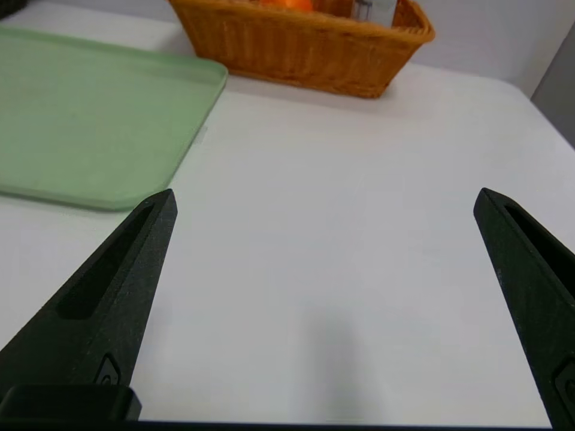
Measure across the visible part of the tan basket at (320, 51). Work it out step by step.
Physical span: about 24.4 cm
Edge pixels: (194, 48), (417, 48)
Span in pixels = 417 - 194 = 223 px
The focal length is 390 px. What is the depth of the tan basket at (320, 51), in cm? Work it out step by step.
Depth = focal length * physical span / span in pixels = 390 * 24.4 / 223 = 42.7 cm
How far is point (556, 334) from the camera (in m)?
0.08
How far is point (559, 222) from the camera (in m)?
0.33
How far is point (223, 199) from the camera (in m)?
0.29
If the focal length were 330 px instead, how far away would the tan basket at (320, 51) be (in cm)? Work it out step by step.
Depth = focal length * physical span / span in pixels = 330 * 24.4 / 223 = 36.1 cm
